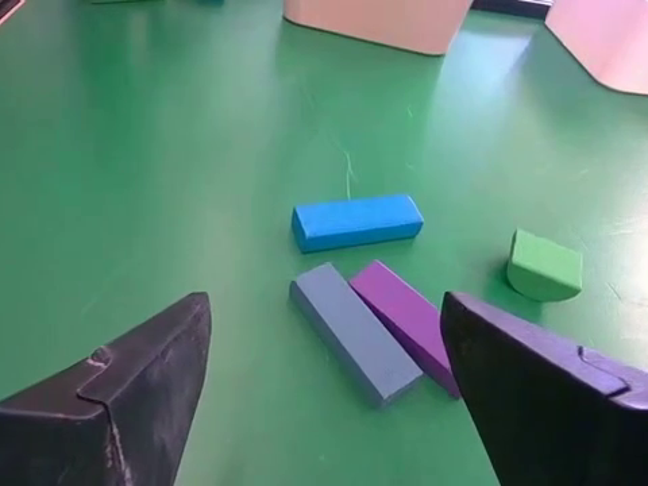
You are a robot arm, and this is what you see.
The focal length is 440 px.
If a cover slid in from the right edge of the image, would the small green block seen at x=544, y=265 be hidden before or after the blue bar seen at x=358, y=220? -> before
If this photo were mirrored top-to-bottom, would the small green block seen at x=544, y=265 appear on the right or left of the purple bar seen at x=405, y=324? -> right
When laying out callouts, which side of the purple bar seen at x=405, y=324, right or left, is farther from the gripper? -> right
